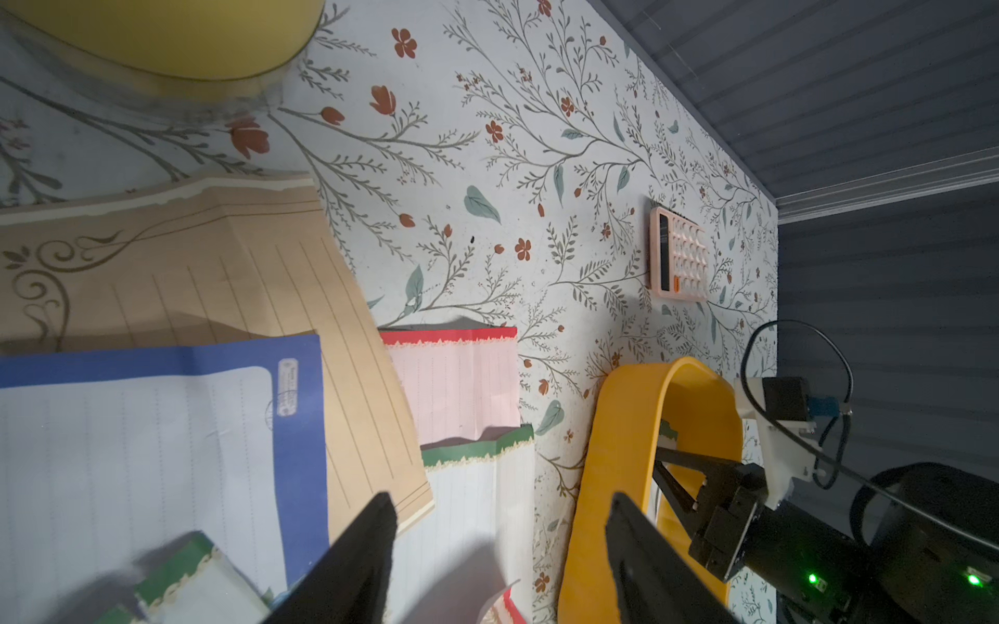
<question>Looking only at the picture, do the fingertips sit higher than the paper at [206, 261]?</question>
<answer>No.</answer>
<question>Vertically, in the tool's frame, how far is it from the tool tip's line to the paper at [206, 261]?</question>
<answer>Just 0.041 m up.</answer>
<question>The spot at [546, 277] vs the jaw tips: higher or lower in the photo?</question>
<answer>In the photo, the spot at [546, 277] appears higher than the jaw tips.</answer>
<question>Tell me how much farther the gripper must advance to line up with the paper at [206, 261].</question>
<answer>Roughly 0.074 m.</answer>
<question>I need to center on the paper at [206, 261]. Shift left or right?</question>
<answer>Hmm, left.</answer>
